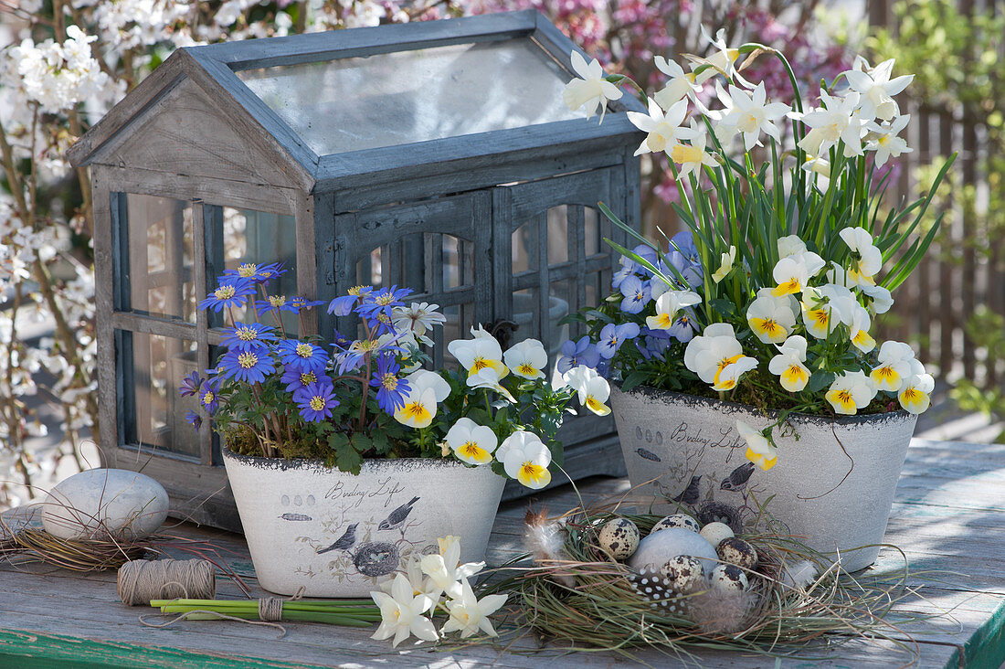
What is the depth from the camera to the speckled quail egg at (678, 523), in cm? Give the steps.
Edge pixels: (651, 529), (700, 529)
True size parallel to the image plane ≈ 4.0 cm
Size in pixels = 700 − 651 = 49 px
Focal length ≈ 3170 px
Distance = focal length × true size ÷ size in pixels = 3170 × 4.0 ÷ 49 = 258.8 cm
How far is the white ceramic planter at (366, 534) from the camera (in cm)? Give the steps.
Edge pixels: (226, 472), (504, 484)
True size parallel to the image plane ≈ 23.0 cm
Size in pixels = √((504 − 226)² + (484 − 472)²) = 278 px
Distance = focal length × true size ÷ size in pixels = 3170 × 23.0 ÷ 278 = 262.3 cm
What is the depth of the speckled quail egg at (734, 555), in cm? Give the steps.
Edge pixels: (717, 546), (758, 560)
True size parallel to the image plane ≈ 3.5 cm
Size in pixels = √((758 − 717)² + (560 − 546)²) = 43 px
Distance = focal length × true size ÷ size in pixels = 3170 × 3.5 ÷ 43 = 258.0 cm
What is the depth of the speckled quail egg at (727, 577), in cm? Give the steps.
Edge pixels: (710, 579), (747, 579)
True size parallel to the image plane ≈ 3.0 cm
Size in pixels = 747 − 710 = 37 px
Distance = focal length × true size ÷ size in pixels = 3170 × 3.0 ÷ 37 = 257.0 cm
